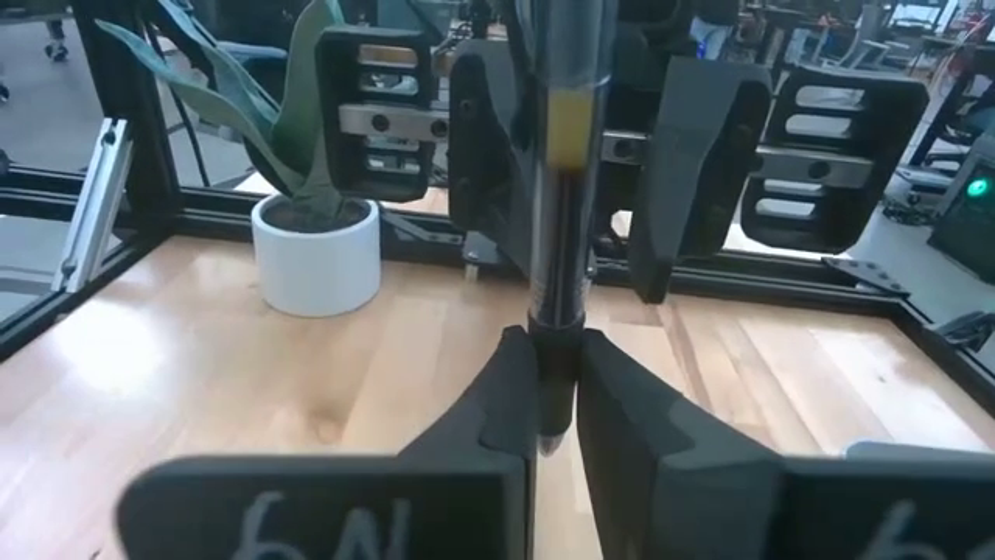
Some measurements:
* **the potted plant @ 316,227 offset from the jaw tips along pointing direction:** 28 cm
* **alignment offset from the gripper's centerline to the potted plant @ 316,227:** left 15 cm; down 4 cm
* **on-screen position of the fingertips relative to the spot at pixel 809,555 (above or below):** above
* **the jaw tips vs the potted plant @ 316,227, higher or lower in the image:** lower
